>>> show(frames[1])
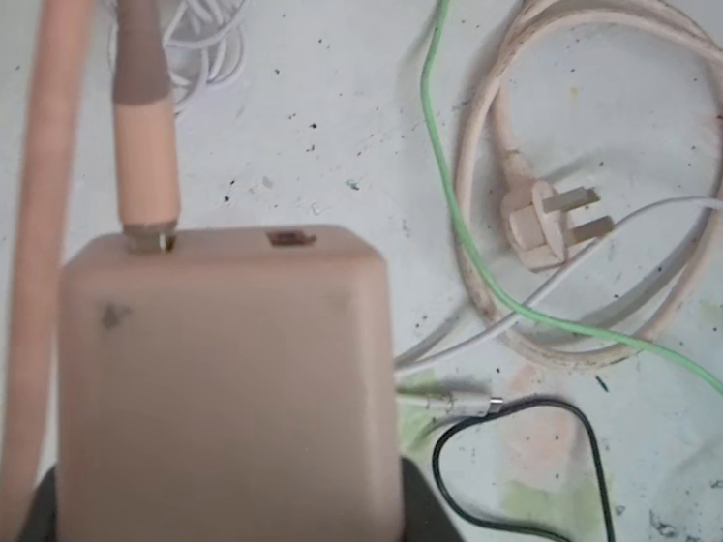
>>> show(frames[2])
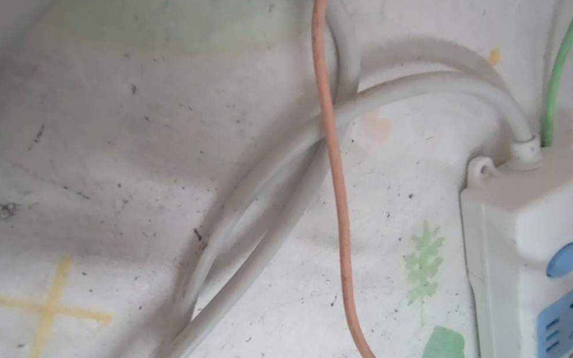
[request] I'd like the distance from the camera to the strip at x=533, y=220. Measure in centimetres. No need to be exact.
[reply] 15 cm
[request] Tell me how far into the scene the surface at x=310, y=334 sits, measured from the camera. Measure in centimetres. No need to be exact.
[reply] 15 cm
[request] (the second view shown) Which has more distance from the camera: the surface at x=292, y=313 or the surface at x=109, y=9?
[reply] The surface at x=292, y=313
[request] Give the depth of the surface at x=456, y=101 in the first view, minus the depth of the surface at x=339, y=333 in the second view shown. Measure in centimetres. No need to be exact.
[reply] 16 cm
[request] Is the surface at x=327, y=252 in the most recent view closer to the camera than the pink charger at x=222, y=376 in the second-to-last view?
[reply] No
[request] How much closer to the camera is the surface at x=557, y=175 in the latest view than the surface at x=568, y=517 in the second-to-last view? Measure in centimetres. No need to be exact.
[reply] 17 cm
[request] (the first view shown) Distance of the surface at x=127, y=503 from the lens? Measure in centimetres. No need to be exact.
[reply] 8 cm
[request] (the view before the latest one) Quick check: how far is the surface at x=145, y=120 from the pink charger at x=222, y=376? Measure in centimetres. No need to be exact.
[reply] 3 cm
